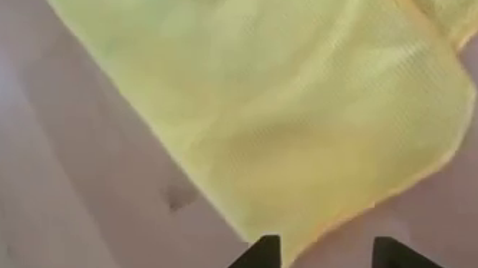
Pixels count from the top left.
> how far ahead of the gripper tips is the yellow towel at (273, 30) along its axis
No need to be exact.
0.13m
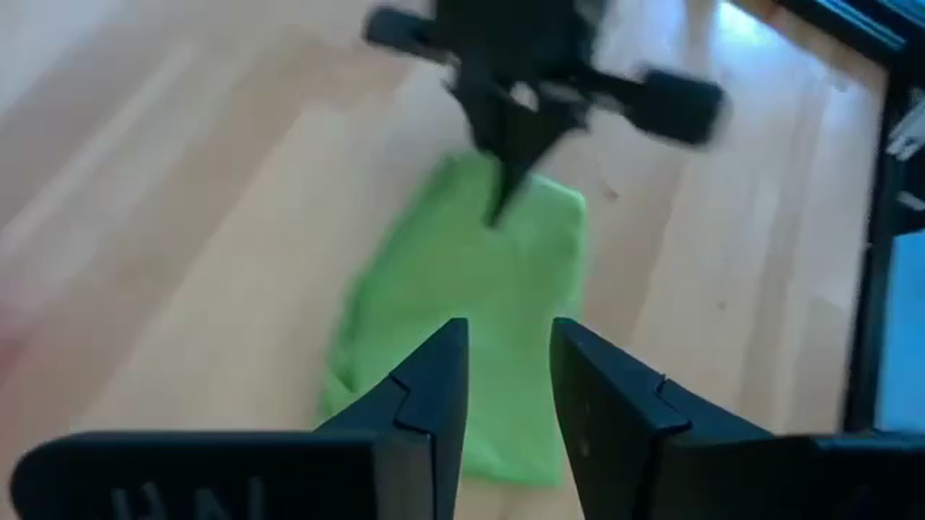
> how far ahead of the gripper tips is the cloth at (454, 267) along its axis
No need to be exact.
0.20m
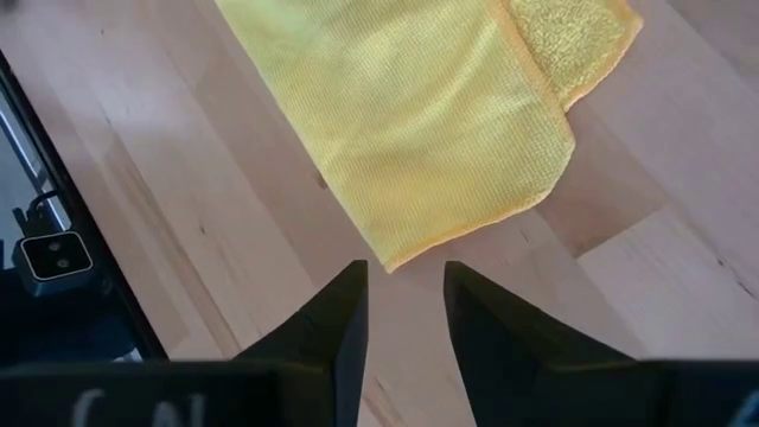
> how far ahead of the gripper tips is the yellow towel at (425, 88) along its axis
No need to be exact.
0.12m
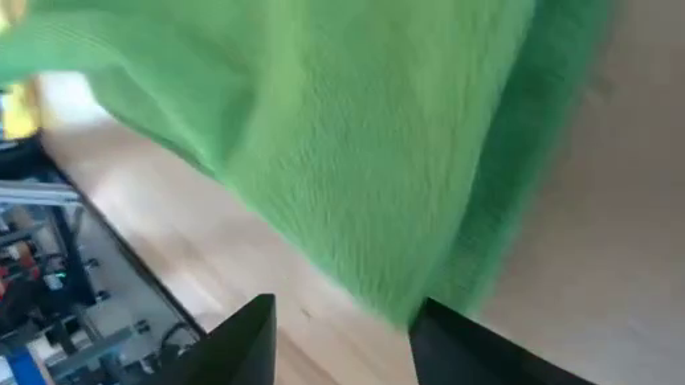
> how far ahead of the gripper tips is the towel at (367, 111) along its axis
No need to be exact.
0.02m
